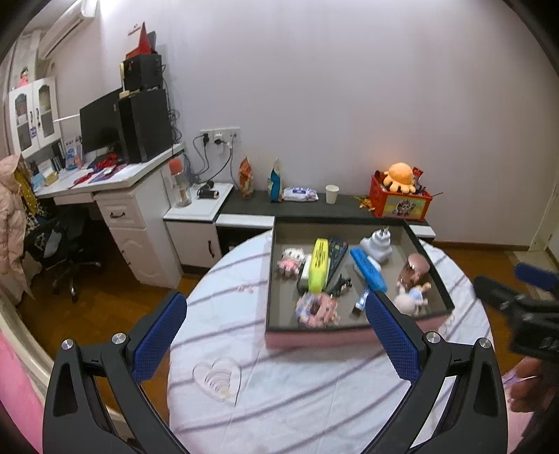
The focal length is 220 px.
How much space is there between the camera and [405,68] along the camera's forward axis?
0.759 m

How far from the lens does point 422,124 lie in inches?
36.62

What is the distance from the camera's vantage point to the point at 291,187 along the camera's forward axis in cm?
130.1

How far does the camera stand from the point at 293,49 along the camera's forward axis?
0.810 metres

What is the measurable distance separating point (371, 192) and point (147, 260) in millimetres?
1353

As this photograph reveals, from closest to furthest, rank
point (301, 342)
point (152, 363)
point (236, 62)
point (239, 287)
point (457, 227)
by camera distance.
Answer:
point (152, 363) < point (301, 342) < point (239, 287) < point (236, 62) < point (457, 227)

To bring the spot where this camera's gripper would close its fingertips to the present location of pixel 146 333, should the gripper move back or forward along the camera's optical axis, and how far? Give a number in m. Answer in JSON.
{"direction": "back", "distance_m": 0.062}

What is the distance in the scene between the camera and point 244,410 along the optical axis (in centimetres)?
18.9

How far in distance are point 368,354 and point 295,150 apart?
43.72 inches

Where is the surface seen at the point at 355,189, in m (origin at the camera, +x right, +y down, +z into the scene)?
(0.505, -0.250, 1.254)

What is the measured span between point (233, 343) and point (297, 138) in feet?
3.600

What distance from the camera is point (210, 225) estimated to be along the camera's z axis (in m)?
1.043

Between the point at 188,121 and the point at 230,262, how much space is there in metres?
1.099

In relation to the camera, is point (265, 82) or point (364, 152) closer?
point (265, 82)

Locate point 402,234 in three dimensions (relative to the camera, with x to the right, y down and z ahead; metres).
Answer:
(0.279, 0.010, 0.411)

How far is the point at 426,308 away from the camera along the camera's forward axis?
0.284 meters

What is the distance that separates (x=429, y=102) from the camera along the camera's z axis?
0.839 meters

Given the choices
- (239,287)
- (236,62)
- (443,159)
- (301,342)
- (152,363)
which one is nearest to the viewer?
(152,363)

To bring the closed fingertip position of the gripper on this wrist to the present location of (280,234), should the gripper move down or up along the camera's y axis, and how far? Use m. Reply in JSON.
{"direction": "up", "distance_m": 0.025}

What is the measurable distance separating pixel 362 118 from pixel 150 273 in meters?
1.506

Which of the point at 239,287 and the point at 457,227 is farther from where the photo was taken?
the point at 457,227

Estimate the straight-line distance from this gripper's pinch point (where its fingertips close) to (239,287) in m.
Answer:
0.232

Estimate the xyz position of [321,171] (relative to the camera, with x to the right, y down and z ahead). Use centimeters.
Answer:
(28.0, -34.1, 121.9)

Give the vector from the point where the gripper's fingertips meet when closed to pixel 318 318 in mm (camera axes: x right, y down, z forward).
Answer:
(58, 83, 135)

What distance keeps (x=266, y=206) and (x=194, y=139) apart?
61.7cm

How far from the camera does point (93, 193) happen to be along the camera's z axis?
0.809 metres
